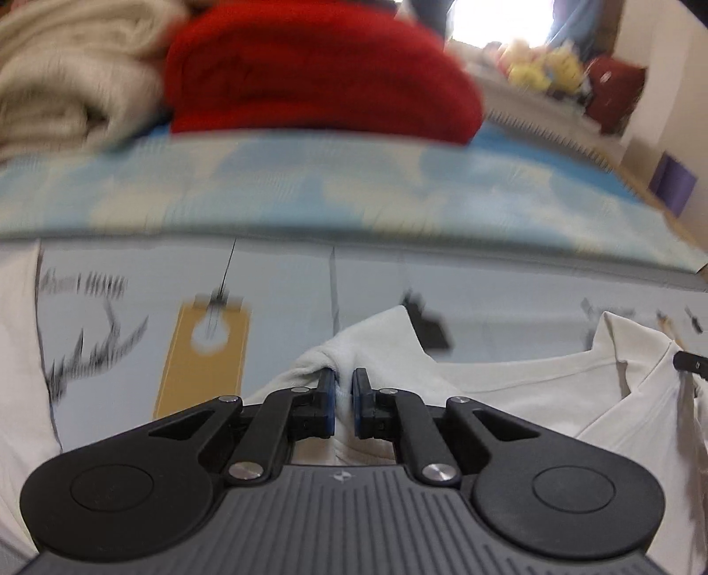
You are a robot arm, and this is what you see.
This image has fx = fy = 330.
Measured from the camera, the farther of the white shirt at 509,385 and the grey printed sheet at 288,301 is the grey printed sheet.
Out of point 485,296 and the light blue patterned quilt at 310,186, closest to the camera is point 485,296.
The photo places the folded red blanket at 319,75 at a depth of 44 cm.
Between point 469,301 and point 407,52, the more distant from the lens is point 407,52.
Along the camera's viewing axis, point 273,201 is 36 cm out.
